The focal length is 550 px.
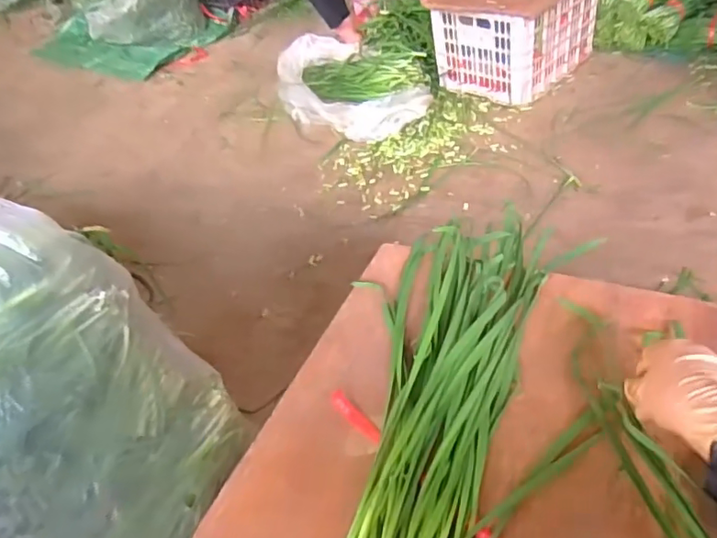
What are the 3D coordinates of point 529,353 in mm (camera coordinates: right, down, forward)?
(175, 86, 544)

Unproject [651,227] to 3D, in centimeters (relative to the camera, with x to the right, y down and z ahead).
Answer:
(67.6, -9.7, 120.1)

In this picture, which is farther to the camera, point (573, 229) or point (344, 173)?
point (344, 173)

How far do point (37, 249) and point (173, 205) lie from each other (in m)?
1.001

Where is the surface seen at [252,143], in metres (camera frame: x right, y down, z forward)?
(-0.324, -0.390, 1.780)

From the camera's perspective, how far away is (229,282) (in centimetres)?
129.6

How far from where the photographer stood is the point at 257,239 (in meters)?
1.403

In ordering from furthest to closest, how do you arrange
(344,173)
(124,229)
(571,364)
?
(344,173) > (124,229) > (571,364)

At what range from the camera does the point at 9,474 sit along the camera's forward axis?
506 millimetres

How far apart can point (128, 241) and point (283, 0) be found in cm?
178.3

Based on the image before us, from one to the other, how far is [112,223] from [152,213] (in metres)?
0.098

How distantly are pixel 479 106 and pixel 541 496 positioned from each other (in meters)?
1.460

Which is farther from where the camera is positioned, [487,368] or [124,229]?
[124,229]

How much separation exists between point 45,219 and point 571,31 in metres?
1.641

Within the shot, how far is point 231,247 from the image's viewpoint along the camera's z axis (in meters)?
1.382

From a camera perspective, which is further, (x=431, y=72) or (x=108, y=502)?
(x=431, y=72)

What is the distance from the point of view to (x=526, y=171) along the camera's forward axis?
143.2 centimetres

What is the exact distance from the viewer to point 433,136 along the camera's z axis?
1607 millimetres

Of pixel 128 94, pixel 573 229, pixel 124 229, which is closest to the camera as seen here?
pixel 573 229

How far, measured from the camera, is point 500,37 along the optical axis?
1.562 meters

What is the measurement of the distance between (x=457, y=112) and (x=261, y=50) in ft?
3.475

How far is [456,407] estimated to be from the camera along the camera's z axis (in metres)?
0.506

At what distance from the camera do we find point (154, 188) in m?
1.649
